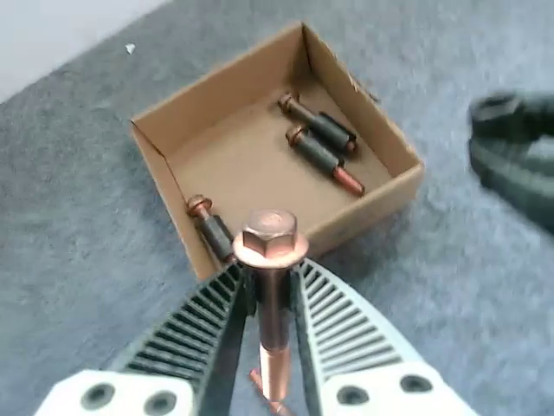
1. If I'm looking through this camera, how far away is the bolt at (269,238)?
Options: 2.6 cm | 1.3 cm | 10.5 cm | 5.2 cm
10.5 cm
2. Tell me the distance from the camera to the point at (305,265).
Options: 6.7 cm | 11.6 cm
11.6 cm
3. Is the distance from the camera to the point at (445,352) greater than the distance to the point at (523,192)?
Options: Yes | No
Yes
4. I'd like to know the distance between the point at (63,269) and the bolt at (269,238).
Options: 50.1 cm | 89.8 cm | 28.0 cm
28.0 cm
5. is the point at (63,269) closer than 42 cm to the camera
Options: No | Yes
Yes
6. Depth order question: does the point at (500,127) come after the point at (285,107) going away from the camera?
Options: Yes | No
No
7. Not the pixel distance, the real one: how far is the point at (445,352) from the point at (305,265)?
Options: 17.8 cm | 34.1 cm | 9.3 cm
17.8 cm
